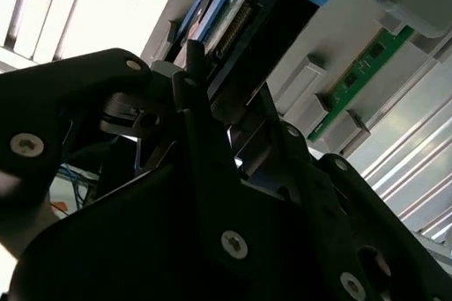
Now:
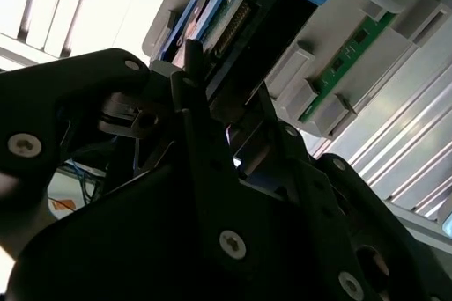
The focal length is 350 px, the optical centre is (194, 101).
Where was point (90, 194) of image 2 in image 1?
[83, 197]
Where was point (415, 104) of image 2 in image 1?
[429, 122]
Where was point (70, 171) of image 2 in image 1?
[64, 173]
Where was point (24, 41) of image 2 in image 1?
[11, 49]
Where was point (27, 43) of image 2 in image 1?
[15, 51]
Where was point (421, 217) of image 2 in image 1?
[428, 240]
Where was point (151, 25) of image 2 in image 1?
[150, 35]
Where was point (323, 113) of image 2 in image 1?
[334, 131]
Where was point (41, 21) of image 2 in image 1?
[31, 28]
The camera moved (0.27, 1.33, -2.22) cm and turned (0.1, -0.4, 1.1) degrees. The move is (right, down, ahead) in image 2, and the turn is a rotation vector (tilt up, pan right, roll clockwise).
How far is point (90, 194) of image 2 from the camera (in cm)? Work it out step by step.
Same point in image 1: (83, 197)
Lens distortion: small
With the camera's turn undone = (83, 197) rotated by (-0.1, 0.4, -1.1) degrees = (87, 200)
Disparity in y = 200 − 194 = 6 px, too small to triangulate
Estimated depth ≈ 133.6 cm
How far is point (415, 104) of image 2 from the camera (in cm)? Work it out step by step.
Same point in image 1: (429, 122)
Lens distortion: small
With the camera's turn undone = (429, 122) rotated by (-0.1, 0.4, -1.1) degrees = (433, 118)
Disparity in x = 433 − 415 = 18 px
Pixels from centre = 433 − 194 = 239 px
Depth = (focal length × move right − pixels from centre × move ahead) / disparity = (350 × 0.27 − 239 × (-2.22)) / 18 = (94.5 − (-530.58)) / 18 = 625.08 / 18 = 34.7 cm
